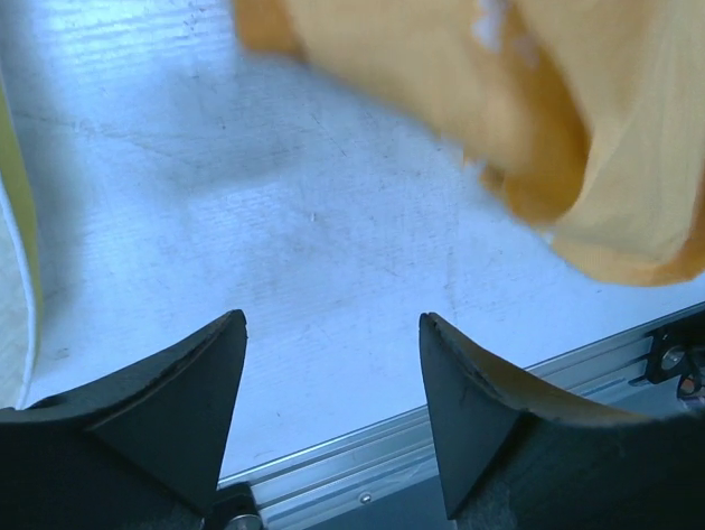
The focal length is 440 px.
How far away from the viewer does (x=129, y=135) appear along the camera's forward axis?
21.3 cm

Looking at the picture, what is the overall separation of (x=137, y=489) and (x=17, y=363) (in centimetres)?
14.2

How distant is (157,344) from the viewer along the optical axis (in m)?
0.260

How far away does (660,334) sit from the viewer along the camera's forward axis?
0.435 meters

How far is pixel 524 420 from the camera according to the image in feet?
0.206

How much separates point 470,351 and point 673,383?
0.515 metres

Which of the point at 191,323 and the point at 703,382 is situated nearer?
the point at 191,323

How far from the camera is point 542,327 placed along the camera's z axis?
14.67 inches

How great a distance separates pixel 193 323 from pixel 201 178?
0.088 meters

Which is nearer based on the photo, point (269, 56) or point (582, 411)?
point (582, 411)

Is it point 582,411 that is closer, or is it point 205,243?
point 582,411

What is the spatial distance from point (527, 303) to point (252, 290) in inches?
8.67

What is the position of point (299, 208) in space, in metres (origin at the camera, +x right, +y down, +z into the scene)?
(-0.031, -0.033, 0.258)

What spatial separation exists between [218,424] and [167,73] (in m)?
0.170

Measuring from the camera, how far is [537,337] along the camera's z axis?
14.79 inches

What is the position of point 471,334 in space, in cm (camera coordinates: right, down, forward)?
(9.4, 5.5, 34.7)

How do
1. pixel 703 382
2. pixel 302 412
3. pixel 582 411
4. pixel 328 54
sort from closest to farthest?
pixel 582 411 → pixel 328 54 → pixel 302 412 → pixel 703 382

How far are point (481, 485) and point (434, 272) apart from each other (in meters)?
0.234

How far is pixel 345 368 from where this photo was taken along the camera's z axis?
0.317m

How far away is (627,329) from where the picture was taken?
416 millimetres

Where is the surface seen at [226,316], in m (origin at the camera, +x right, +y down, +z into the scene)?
(-0.039, 0.016, 0.135)

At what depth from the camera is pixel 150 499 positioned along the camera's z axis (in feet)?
0.262

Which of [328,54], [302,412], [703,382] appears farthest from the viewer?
[703,382]
